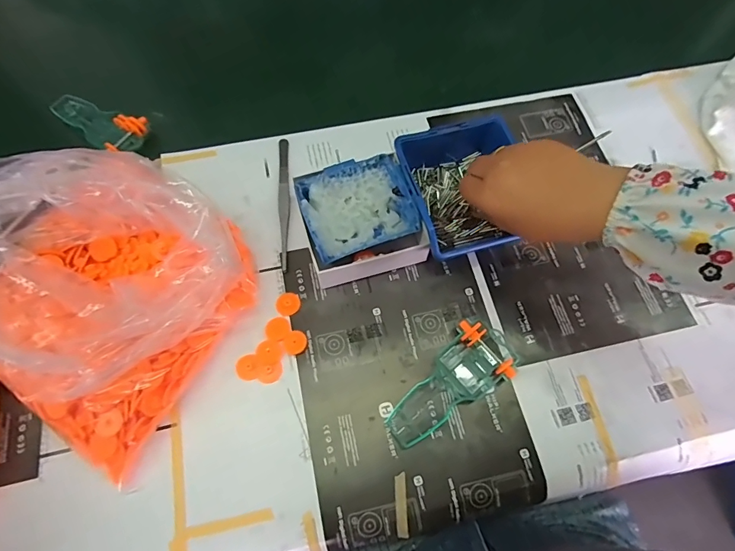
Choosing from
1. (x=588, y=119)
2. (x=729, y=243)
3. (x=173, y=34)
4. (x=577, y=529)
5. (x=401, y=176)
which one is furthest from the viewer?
(x=173, y=34)

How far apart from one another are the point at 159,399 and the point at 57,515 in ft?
0.407

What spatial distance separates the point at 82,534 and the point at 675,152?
0.700m

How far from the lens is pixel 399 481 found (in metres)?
0.330

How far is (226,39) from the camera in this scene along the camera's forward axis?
0.760 m

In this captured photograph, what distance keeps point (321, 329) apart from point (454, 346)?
121mm

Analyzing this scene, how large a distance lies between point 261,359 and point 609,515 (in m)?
0.414

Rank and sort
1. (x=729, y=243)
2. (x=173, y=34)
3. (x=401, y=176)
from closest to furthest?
(x=729, y=243)
(x=401, y=176)
(x=173, y=34)

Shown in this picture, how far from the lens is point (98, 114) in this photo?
47.3 cm

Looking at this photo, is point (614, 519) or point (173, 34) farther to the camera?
point (173, 34)

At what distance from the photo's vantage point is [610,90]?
1.713ft

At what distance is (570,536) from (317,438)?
29.6 centimetres

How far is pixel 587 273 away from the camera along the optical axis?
1.321 ft

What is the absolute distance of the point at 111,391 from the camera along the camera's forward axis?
1.027 ft

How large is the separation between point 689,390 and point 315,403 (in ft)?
1.070

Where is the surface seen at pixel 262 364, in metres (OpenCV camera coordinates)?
(-0.093, 0.078, 0.362)

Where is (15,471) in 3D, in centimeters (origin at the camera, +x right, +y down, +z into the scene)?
(-27.9, 15.5, 32.4)

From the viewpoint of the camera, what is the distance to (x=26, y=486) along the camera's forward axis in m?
0.324

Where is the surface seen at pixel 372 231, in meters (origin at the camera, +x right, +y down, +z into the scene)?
(0.005, -0.043, 0.403)

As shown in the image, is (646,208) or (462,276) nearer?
(646,208)

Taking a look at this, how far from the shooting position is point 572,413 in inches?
13.83

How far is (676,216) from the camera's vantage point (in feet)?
0.864

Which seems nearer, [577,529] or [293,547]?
[293,547]
